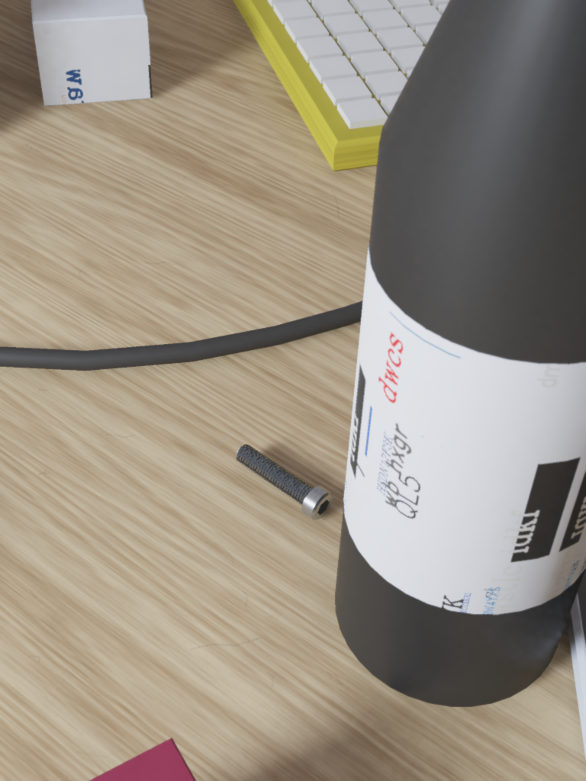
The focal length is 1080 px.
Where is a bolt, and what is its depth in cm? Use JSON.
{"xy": [287, 482], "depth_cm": 30.8}
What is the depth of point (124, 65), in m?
0.460
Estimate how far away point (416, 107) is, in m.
0.179
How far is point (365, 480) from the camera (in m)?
0.233
